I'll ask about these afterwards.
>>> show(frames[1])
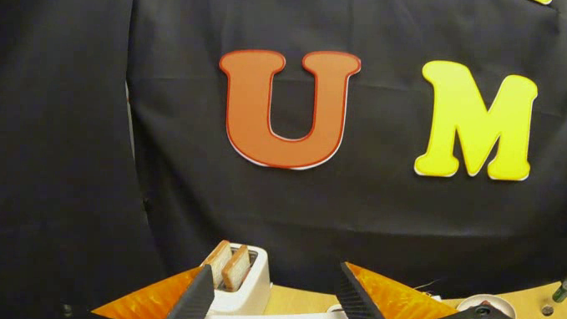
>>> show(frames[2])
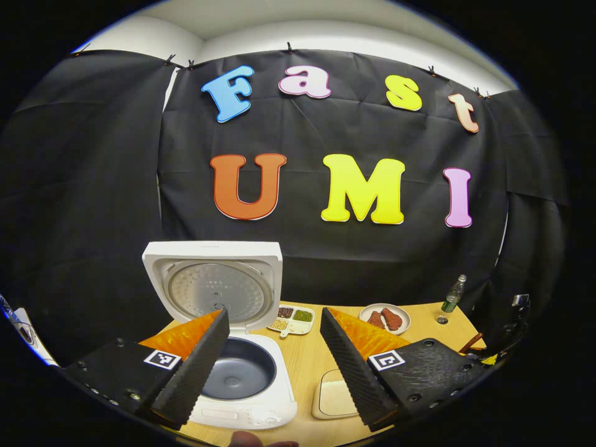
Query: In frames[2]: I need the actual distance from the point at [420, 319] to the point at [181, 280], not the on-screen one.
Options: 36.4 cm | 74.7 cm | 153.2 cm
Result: 74.7 cm
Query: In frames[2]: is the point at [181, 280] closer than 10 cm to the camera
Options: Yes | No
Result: No
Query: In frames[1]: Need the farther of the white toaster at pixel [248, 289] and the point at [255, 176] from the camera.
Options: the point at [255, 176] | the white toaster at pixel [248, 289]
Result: the point at [255, 176]
